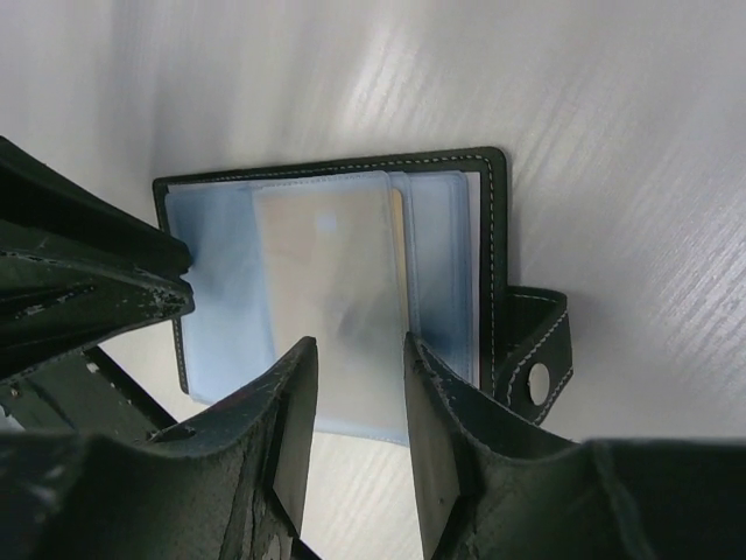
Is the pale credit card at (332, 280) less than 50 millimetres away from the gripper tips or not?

Yes.

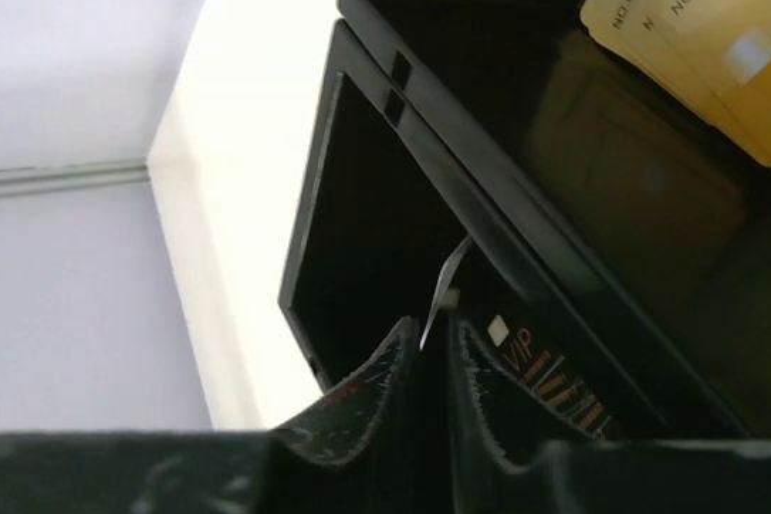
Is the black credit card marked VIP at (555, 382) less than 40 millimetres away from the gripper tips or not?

No.

